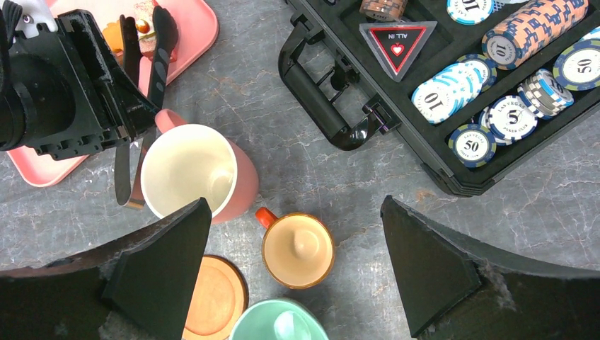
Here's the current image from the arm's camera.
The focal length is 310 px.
Q: distance gripper fingertips→the pink cup at pixel (197, 166)? Round it.
A: 19 cm
